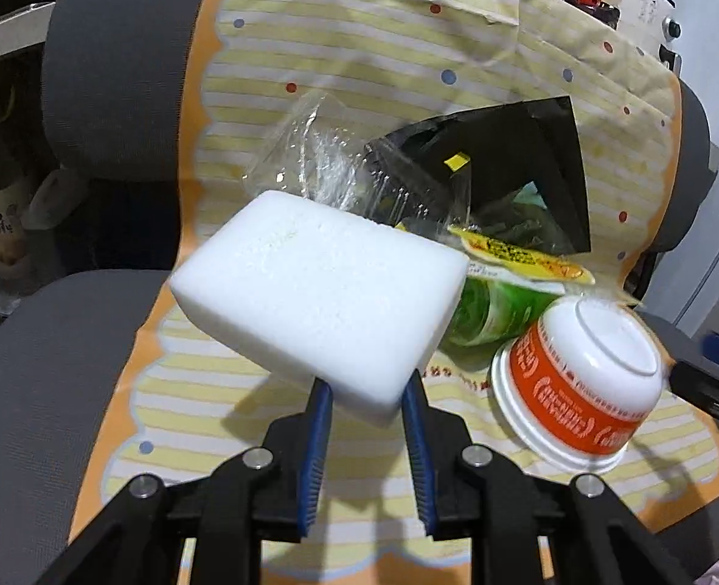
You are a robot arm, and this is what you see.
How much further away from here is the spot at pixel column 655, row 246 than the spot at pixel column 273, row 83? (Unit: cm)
12.6

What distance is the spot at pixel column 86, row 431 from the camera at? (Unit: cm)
18.3

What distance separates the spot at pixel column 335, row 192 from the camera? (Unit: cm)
27.4

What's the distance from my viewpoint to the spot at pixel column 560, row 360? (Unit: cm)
21.4

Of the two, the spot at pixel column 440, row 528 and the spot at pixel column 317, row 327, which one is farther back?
spot at pixel column 317, row 327

